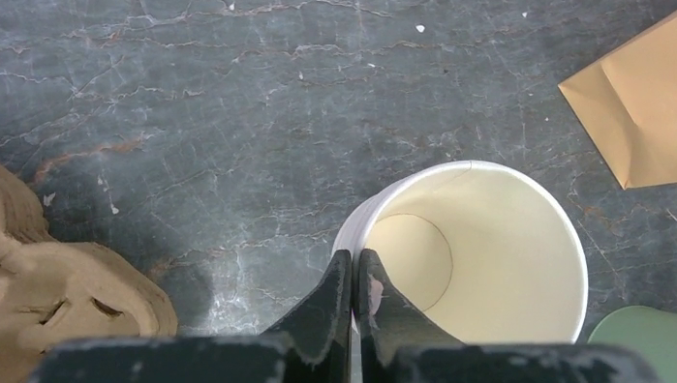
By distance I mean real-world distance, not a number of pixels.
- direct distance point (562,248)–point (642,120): 218 millimetres.
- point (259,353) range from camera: 32 millimetres.
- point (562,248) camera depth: 155 millimetres.
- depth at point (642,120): 302 millimetres.
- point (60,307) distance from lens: 280 millimetres.
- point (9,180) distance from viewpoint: 266 millimetres.
